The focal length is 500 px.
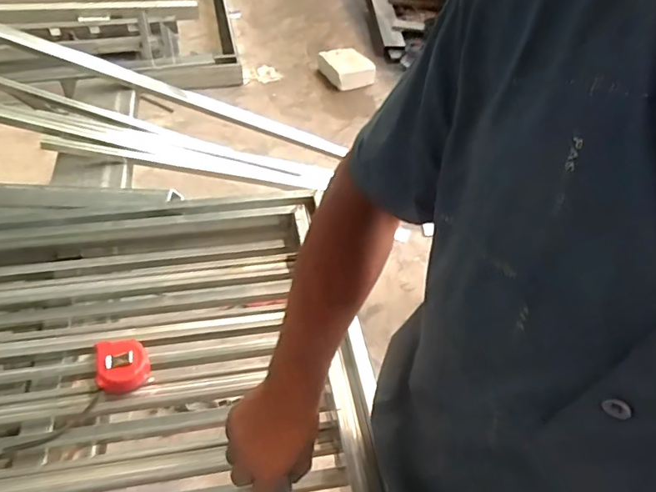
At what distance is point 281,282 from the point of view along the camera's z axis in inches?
32.11

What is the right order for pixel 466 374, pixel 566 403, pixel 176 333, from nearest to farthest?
pixel 566 403 → pixel 466 374 → pixel 176 333

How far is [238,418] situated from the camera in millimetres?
501

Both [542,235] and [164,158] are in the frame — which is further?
[164,158]

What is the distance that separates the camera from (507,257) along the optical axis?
0.867ft

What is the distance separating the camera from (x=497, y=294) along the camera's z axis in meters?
0.271

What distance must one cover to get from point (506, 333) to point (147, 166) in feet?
3.378

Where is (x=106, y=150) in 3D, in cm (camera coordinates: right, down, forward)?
(-48.3, -20.3, 110.8)

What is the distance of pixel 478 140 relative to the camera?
0.946 feet

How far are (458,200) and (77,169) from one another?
0.977 metres

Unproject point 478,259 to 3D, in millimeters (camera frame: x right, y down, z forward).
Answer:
(87, 9, 292)

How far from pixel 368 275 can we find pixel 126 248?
1.785ft

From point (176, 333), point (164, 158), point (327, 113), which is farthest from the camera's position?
point (327, 113)

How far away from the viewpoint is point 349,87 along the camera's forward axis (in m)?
2.758

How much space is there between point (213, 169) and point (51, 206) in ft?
1.215

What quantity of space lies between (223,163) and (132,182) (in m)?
0.225

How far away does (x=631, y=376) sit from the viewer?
0.198m

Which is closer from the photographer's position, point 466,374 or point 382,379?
point 466,374

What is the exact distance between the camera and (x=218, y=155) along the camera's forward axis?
1.247m

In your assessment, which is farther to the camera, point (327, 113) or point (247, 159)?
point (327, 113)

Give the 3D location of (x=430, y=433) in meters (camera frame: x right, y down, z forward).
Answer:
(0.079, 0.146, 0.378)

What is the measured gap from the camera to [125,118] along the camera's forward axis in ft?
3.897
